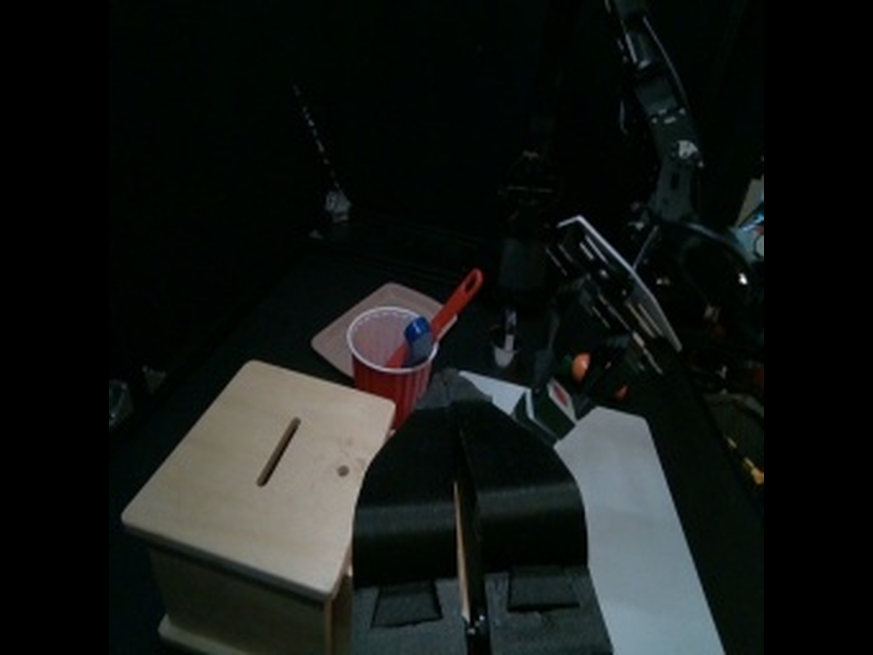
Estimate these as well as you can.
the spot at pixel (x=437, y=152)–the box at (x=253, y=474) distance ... 59.8 centimetres
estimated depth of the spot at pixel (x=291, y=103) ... 62.6 centimetres
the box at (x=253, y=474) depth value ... 26.2 centimetres
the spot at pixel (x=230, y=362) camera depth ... 48.1 centimetres
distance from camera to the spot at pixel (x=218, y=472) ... 26.0 centimetres
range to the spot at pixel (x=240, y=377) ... 32.2 centimetres
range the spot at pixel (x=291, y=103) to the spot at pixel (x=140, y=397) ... 40.3 centimetres
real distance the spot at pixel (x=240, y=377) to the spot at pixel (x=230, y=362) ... 18.3 centimetres
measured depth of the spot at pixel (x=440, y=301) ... 63.3 centimetres
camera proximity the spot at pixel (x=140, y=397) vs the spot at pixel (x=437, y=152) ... the spot at pixel (x=140, y=397)
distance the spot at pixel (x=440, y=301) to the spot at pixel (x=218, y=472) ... 41.7 centimetres
